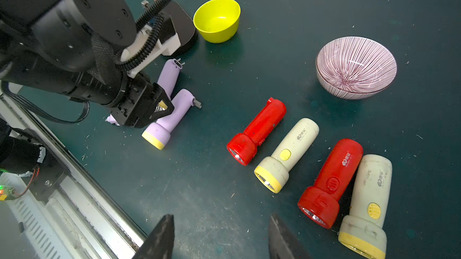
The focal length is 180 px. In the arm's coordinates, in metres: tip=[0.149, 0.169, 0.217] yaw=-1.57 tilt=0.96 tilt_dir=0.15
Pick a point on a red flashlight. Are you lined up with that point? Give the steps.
Red flashlight: pixel (329, 183)
Spot straight below the gripper: (245, 224)
Error right in the image ~ 0.118 m
Error up in the image ~ 0.048 m
Image right, in the arm's axes = (cos(yaw), sin(yaw)) = (cos(-1.57), sin(-1.57)) = (0.001, -1.000)
Image up, in the arm's axes = (-sin(yaw), cos(yaw)) = (1.000, 0.001)
Move = error right * image right + error up * image up = 0.118 * (0.001, -1.000) + 0.048 * (1.000, 0.001) = (0.048, -0.118) m
Goal = tip + move = (0.149, 0.169) + (0.048, -0.118) = (0.197, 0.051) m
Length of the move = sqrt(0.048**2 + (-0.118)**2) = 0.127 m
Lined up (within 0.02 m)? 0.127 >= 0.02, so no
